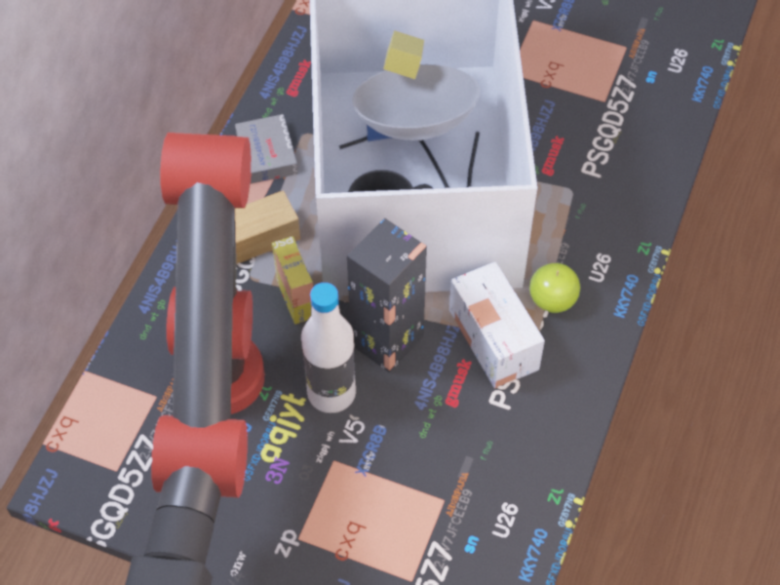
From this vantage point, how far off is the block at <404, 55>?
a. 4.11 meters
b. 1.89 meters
b. 1.89 meters
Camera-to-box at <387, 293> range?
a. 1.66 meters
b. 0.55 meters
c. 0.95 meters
a. 1.66 meters
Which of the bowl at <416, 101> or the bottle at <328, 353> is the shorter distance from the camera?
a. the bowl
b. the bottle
b. the bottle
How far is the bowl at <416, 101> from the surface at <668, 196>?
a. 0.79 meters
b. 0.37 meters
b. 0.37 meters
